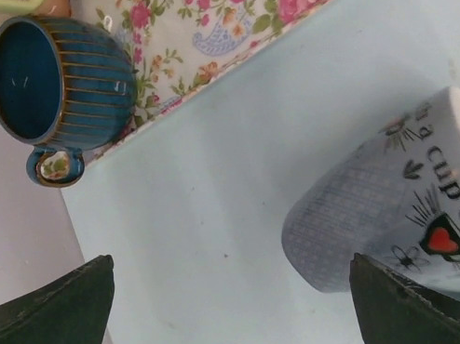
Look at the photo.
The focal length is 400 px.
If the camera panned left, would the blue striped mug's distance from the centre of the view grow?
no

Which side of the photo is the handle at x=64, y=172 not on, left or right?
right

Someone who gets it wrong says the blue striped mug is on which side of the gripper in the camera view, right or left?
right

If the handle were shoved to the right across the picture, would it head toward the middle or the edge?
the middle

